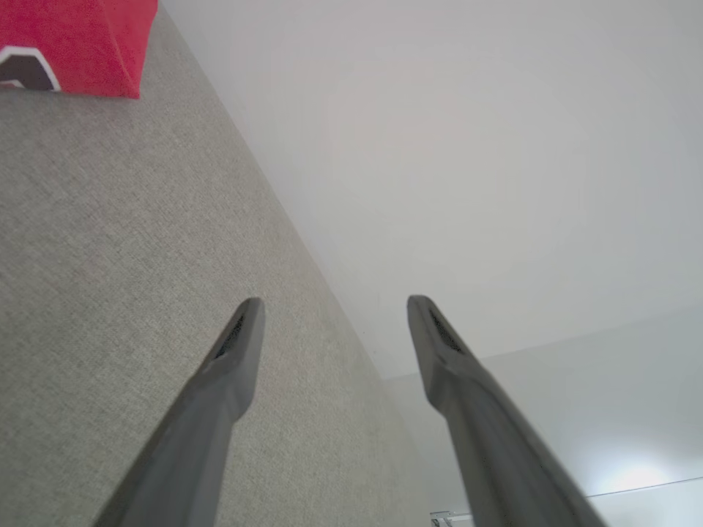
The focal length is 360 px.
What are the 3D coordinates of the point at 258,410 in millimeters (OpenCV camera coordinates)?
(-63, 100, 243)

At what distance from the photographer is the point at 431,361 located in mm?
84

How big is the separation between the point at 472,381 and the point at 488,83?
50.4cm

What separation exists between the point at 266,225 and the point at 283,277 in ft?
0.18

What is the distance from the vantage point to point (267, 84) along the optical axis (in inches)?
18.46

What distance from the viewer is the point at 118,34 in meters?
0.20

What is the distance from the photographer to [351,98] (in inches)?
19.07

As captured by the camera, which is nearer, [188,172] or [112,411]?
[112,411]

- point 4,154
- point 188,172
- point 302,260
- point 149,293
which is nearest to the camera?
point 4,154

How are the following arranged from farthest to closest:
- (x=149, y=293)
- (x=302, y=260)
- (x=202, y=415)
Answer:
(x=302, y=260) > (x=149, y=293) > (x=202, y=415)

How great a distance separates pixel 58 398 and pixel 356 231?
504 millimetres

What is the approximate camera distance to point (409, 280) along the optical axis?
676mm

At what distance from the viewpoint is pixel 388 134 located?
0.52m

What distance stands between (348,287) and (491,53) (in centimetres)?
43.2

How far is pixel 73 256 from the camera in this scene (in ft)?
0.51

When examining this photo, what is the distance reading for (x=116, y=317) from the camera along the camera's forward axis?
0.551 feet

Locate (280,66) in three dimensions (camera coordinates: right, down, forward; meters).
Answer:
(-0.093, -0.257, 0.457)

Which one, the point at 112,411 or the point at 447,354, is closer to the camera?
the point at 447,354

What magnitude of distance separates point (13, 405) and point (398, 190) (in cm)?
51.5

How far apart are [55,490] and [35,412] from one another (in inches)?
1.20

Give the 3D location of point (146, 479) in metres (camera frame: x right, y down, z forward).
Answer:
(-0.033, 0.035, 0.056)

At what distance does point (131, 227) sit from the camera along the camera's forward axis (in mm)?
190
